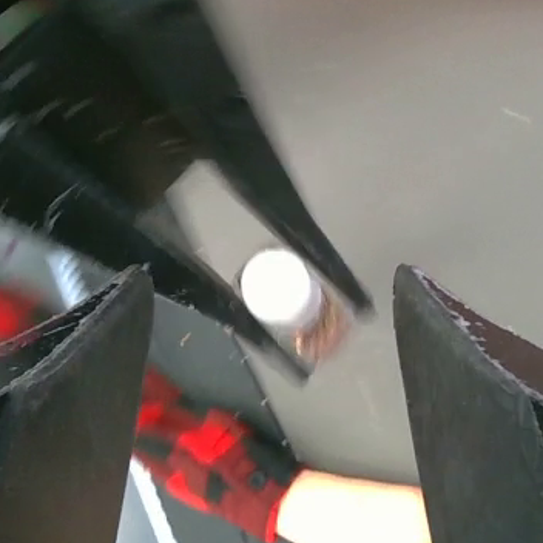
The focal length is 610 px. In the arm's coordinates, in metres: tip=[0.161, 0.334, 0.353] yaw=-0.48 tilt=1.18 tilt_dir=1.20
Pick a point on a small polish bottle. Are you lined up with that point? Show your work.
Small polish bottle: at (298, 321)
Going straight down, the gripper lands at: (291, 285)
Error right in the picture ≈ 0.000 m
Error up in the picture ≈ -0.009 m
Picture right, in the arm's axes = (cos(yaw), sin(yaw)) = (cos(-0.48), sin(-0.48)) = (0.887, -0.462)
Picture up, in the arm's axes = (-sin(yaw), cos(yaw)) = (0.462, 0.887)
Move = error right × picture right + error up × picture up = 0.000 × (0.887, -0.462) + (-0.009) × (0.462, 0.887) = (-0.004, -0.008) m
New position = tip + move = (0.161, 0.334) + (-0.004, -0.008) = (0.157, 0.326) m
Distance to move = √((-0.004)² + (-0.008)²) = 0.009 m
Lined up (within 0.02 m)? 0.009 < 0.02, so yes
